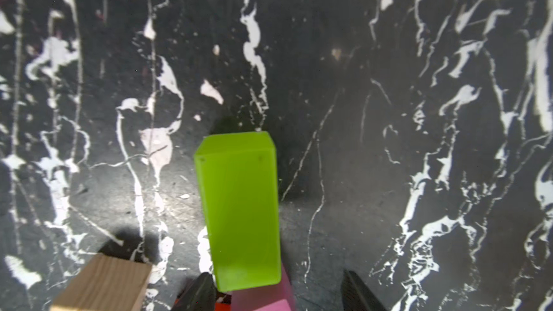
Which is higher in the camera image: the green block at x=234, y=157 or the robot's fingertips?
the green block at x=234, y=157
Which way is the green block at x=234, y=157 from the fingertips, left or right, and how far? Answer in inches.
0.8 inches to the left
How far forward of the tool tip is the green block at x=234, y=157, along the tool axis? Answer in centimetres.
0.7 centimetres
